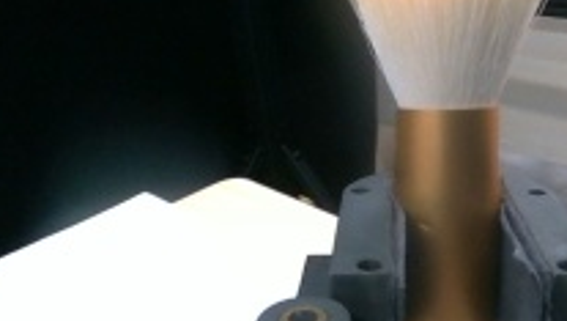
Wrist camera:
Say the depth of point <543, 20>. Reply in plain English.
About 1.32 m from the camera.
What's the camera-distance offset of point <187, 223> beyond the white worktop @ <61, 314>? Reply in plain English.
That's about 0.09 m.
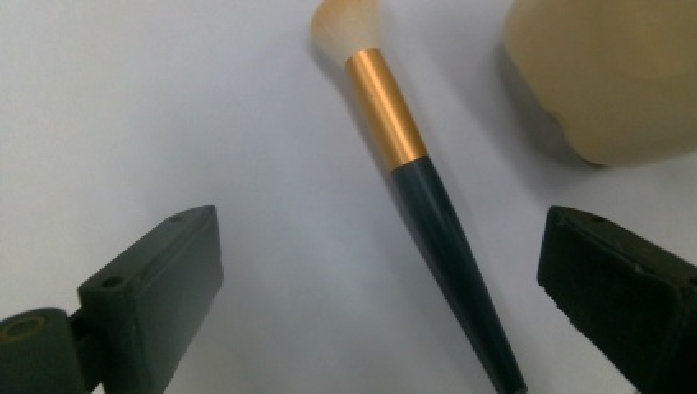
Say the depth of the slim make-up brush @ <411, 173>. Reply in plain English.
About 0.13 m from the camera.
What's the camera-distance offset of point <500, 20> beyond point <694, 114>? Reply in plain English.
That's about 0.06 m.
